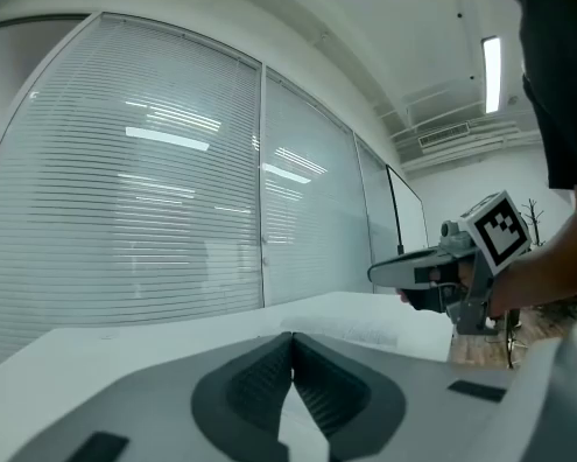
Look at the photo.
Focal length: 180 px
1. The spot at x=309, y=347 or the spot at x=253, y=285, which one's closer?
the spot at x=309, y=347
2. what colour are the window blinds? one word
White
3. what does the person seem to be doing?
Operating a hand-held gripper
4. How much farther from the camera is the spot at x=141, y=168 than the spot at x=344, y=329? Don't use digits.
three inches
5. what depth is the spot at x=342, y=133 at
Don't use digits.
fifty-eight inches
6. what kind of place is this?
Office or lab room
